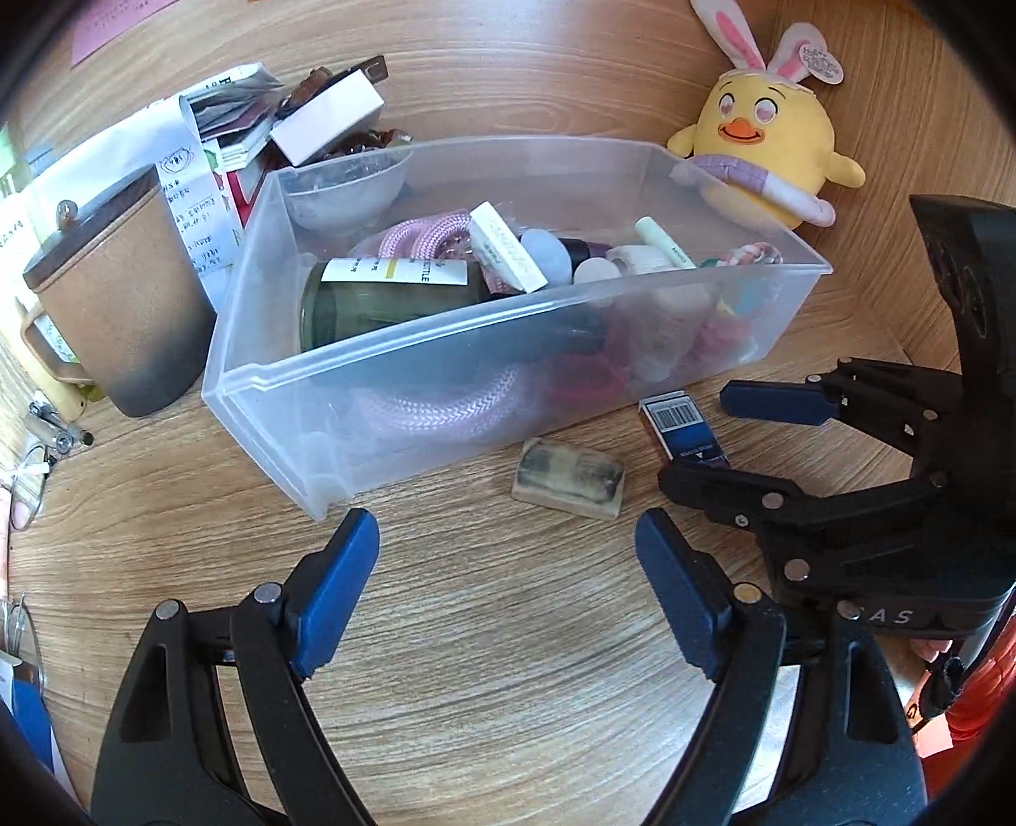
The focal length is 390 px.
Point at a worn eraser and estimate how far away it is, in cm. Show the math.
Location: (569, 478)
Endpoints: (517, 465), (624, 491)
Apparent span = sqrt((624 - 517)**2 + (491 - 465)**2) = 110 px
Real span ~ 4.0 cm
Distance from the camera = focal length * real span / apparent span = 390 * 4.0 / 110 = 14.2 cm
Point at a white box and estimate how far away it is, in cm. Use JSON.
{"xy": [327, 115], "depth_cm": 17.4}
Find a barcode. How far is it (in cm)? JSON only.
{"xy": [674, 414], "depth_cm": 16.3}
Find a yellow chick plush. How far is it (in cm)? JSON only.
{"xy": [769, 153], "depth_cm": 22.3}
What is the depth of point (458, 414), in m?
0.121
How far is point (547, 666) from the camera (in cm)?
10.7
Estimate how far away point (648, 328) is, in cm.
12.2
